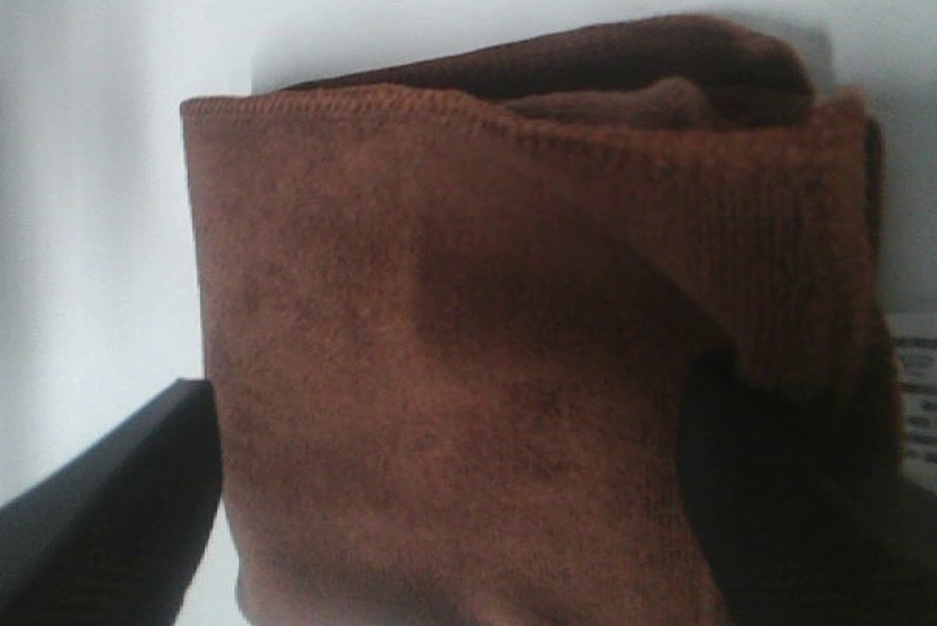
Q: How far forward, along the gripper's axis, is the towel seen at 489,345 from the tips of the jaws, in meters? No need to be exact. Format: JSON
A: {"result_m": 0.02}
